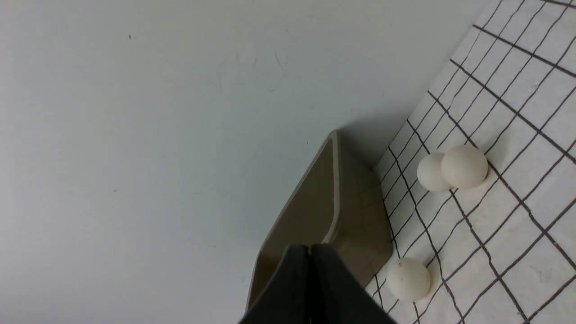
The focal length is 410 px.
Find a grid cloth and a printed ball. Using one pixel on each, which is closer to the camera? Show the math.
Grid cloth: at (488, 234), depth ≈ 34.8 cm
Printed ball: at (408, 275), depth ≈ 38.7 cm
Compare the depths: 34.8 < 38.7
Closer: grid cloth
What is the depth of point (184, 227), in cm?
73.3
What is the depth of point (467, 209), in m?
0.390
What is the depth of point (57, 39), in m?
0.556
